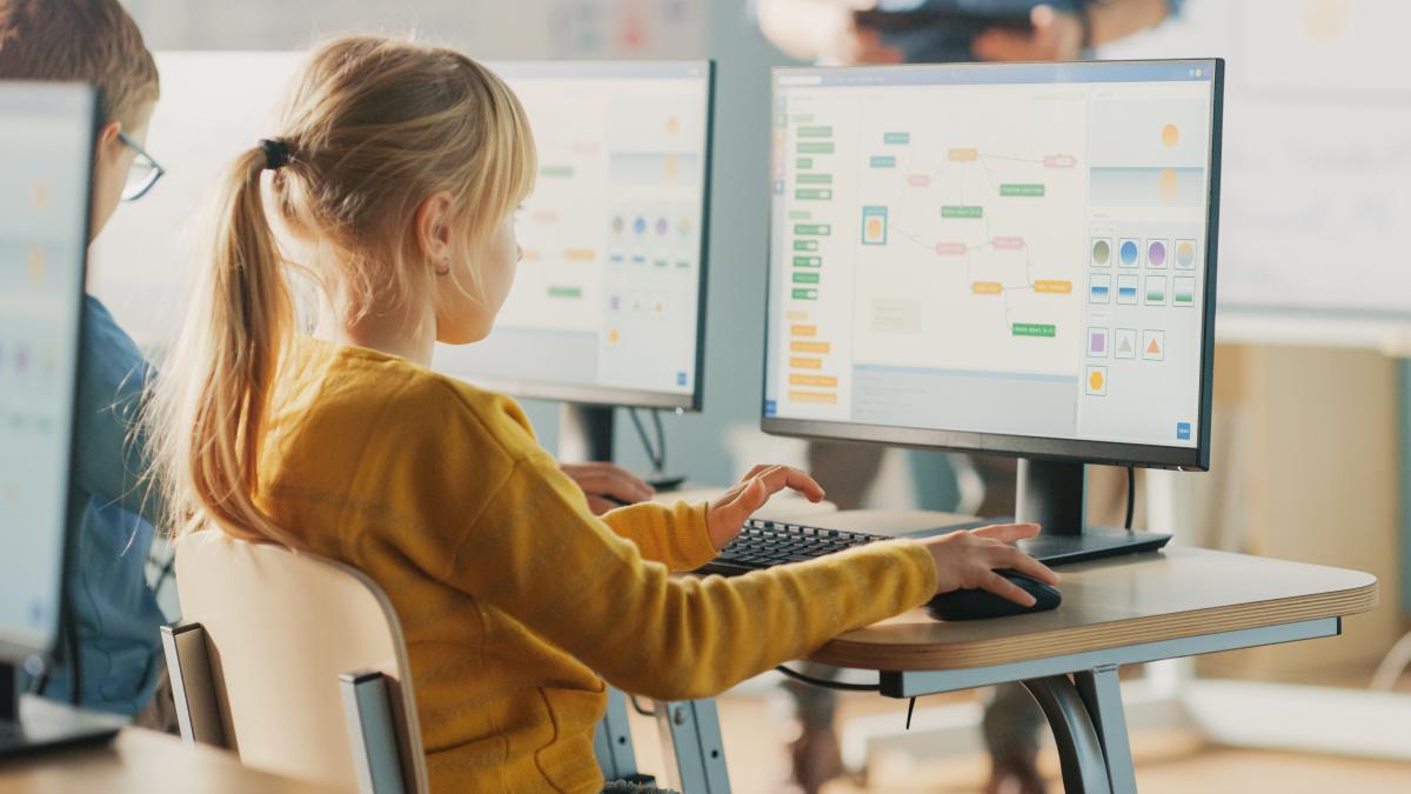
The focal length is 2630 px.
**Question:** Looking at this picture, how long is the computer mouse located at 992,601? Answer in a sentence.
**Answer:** The longest side of the computer mouse located at 992,601 is approximately 0.10 m.

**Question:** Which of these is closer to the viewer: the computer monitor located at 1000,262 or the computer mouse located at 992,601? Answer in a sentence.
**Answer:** The computer monitor located at 1000,262 and the computer mouse located at 992,601 differ in depth, and the closer of them is the computer mouse.

